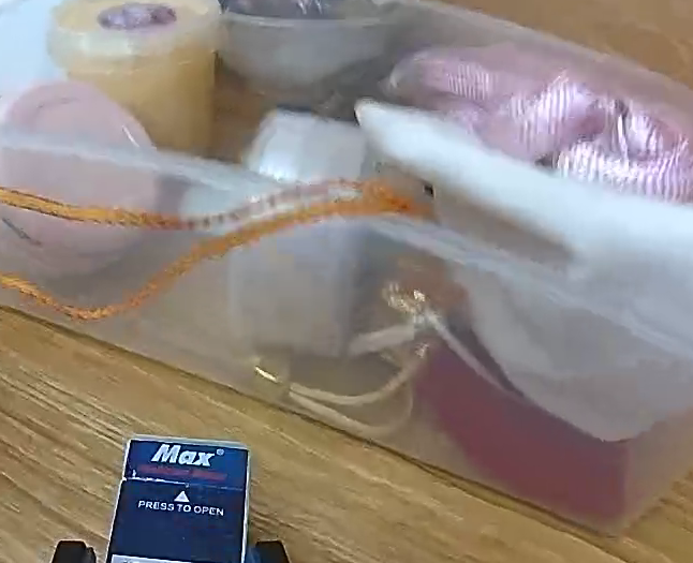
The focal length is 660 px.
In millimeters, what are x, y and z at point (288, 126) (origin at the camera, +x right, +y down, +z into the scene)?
(-14, -40, 169)

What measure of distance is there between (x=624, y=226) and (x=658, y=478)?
69 millimetres

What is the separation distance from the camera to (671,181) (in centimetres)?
14.5

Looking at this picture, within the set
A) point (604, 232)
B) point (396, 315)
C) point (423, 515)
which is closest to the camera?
point (604, 232)

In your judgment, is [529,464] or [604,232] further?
[529,464]

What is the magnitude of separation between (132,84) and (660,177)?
0.168 m

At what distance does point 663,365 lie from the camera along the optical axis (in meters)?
0.124

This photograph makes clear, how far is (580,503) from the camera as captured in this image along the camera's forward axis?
163 millimetres

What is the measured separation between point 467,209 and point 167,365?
0.103m

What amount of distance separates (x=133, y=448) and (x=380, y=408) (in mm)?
65

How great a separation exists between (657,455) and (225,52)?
24.1cm

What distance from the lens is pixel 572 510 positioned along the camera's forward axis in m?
0.167

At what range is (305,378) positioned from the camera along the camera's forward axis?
0.560ft

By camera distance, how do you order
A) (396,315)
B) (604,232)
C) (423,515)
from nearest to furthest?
(604,232)
(396,315)
(423,515)

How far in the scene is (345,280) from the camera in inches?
5.60

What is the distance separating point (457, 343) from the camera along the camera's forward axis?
0.144m

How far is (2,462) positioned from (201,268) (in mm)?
77

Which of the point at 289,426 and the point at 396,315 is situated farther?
the point at 289,426

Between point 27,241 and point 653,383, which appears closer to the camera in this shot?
point 653,383

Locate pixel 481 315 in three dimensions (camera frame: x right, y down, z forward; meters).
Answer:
(0.028, 0.006, 0.135)

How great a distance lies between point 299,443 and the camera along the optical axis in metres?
0.177

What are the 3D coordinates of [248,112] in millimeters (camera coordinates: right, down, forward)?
(-43, -81, 308)

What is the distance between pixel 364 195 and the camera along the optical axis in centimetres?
13.2
